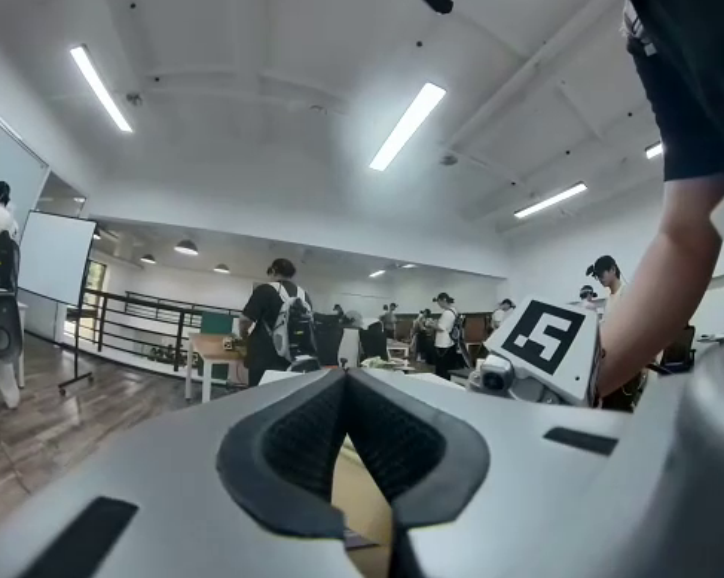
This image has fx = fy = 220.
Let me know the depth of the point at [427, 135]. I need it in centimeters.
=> The distance between the lens and the point at [427, 135] is 276.6 centimeters.
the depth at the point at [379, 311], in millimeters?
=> The distance between the lens and the point at [379, 311] is 6309 millimeters.
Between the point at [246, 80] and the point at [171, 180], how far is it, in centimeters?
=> A string stretched from the point at [171, 180] to the point at [246, 80] would measure 193.6 centimeters.
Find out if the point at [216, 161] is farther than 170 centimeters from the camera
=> yep
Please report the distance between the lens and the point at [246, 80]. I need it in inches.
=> In camera coordinates, the point at [246, 80] has a depth of 74.9 inches.
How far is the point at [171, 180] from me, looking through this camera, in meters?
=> From the viewpoint of this photo, the point at [171, 180] is 2.564 meters away.
